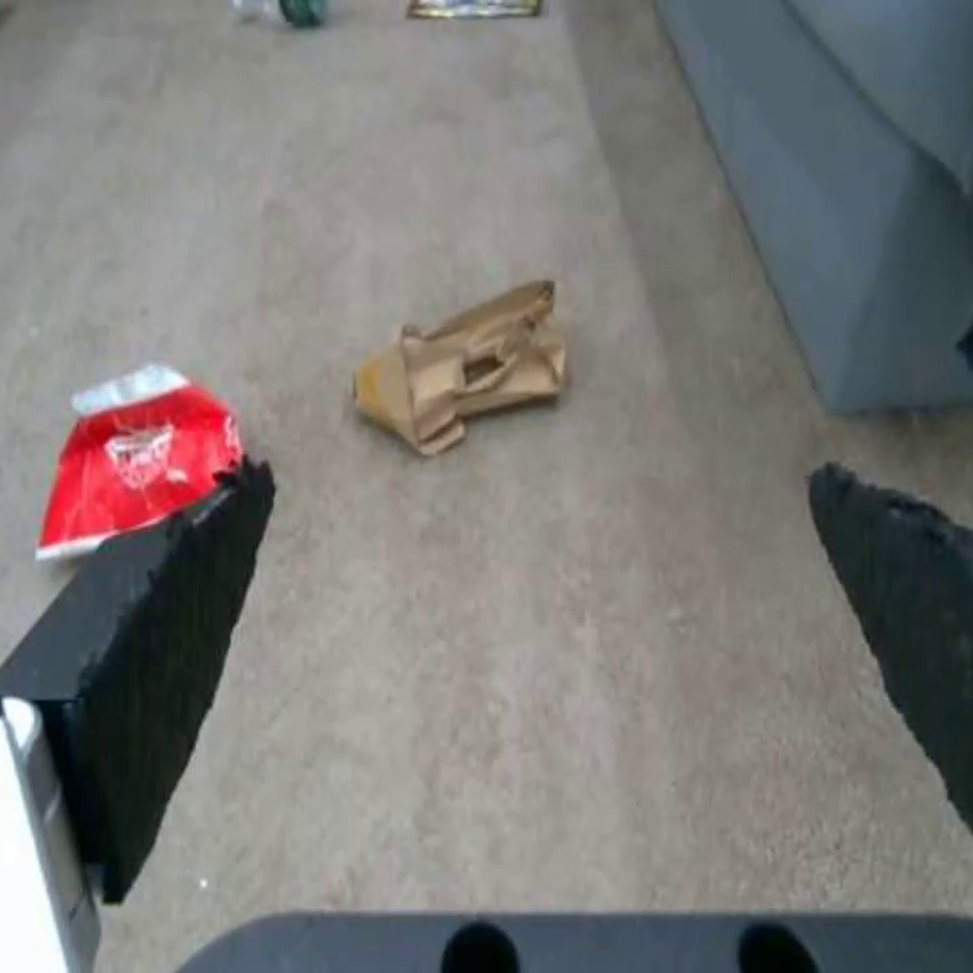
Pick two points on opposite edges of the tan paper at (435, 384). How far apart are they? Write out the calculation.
Physical size ≈ 17.1 cm
Edge pixels: (358, 412), (562, 340)
Size in pixels = √((562 − 358)² + (412 − 340)²) = 216 px
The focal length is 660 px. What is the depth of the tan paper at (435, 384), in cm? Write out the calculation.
Distance from the camera = focal length × physical size ÷ size in pixels = 660 × 17.1 ÷ 216 = 52.3 cm
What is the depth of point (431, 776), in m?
0.396
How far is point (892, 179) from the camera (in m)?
0.401
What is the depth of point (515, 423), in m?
0.540
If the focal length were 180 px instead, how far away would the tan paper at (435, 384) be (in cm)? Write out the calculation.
Distance from the camera = focal length × physical size ÷ size in pixels = 180 × 17.1 ÷ 216 = 14.3 cm
